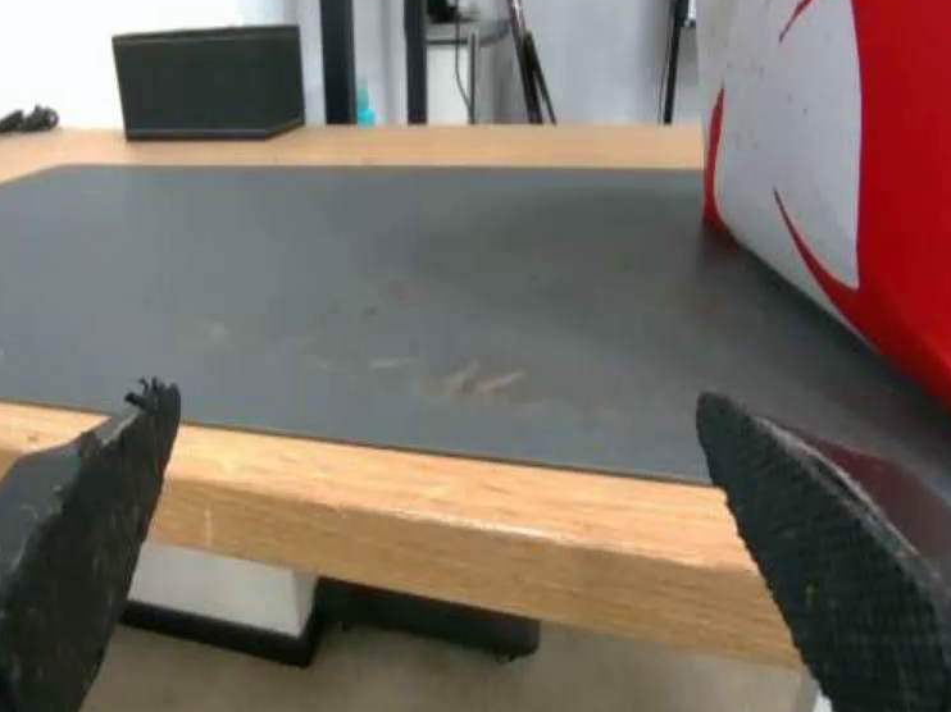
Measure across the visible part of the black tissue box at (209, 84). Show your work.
Actual span ≈ 22.6 cm
Edges: (119, 90), (301, 79)
Apparent span = √((301 - 119)² + (90 - 79)²) = 182 px
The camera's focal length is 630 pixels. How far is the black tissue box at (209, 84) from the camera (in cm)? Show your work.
Depth = focal length × actual span / apparent span = 630 × 22.6 / 182 = 78.2 cm
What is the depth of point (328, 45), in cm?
96.3
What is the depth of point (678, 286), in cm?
30.8
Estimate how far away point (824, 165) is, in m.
0.207
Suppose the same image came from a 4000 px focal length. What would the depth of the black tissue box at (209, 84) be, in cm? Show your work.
Depth = focal length × actual span / apparent span = 4000 × 22.6 / 182 = 496.7 cm
